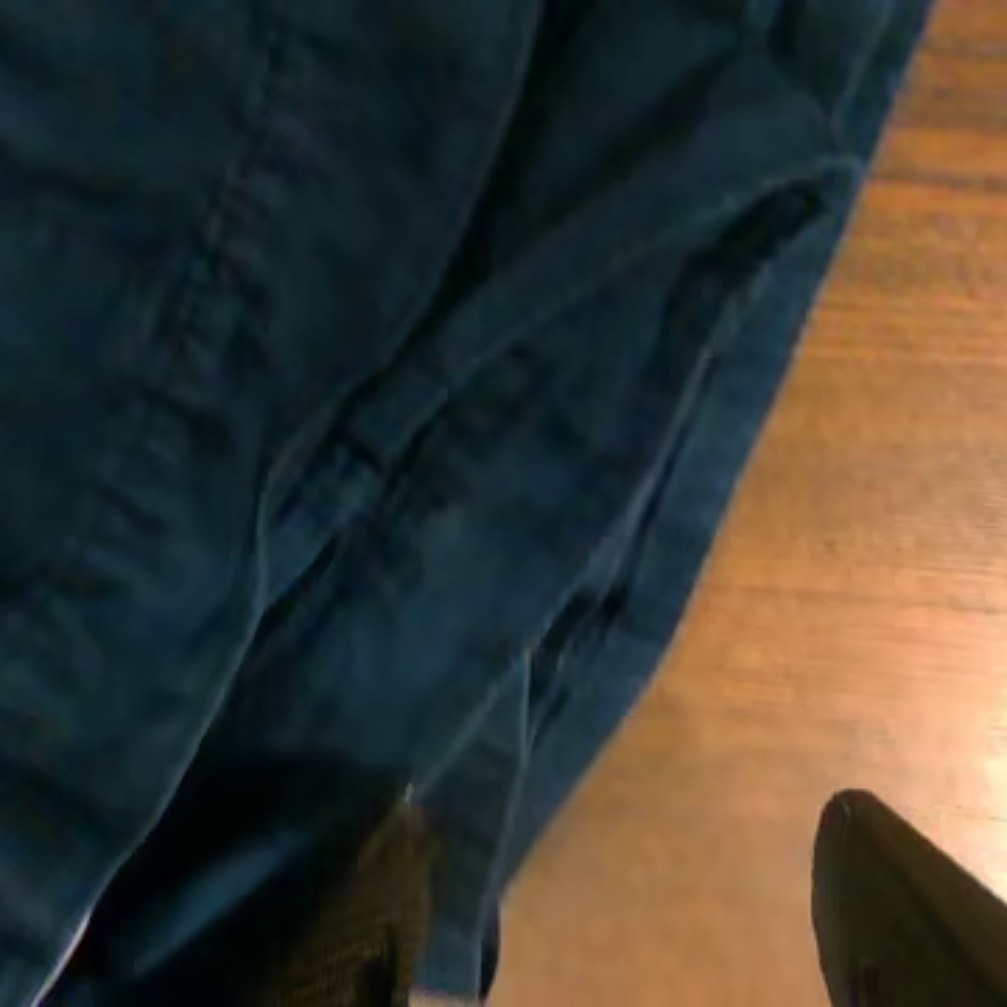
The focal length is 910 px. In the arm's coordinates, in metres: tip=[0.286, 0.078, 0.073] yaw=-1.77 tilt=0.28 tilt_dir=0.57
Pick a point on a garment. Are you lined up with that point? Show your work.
Garment: at (269, 303)
Going straight down, the gripper lands at: (705, 583)
Error right in the image ≈ -0.086 m
Error up in the image ≈ 0.052 m
Image right, in the arm's axes = (cos(yaw), sin(yaw)) = (cos(-1.77), sin(-1.77)) = (-0.198, -0.980)
Image up, in the arm's axes = (-sin(yaw), cos(yaw)) = (0.980, -0.198)
Move = error right × image right + error up × image up = -0.086 × (-0.198, -0.980) + 0.052 × (0.980, -0.198) = (0.068, 0.074) m
New position = tip + move = (0.286, 0.078) + (0.068, 0.074) = (0.354, 0.152) m
Length of the move = √(0.068² + 0.074²) = 0.100 m
Lined up (within 0.02 m)? 0.100 ≥ 0.02, so no
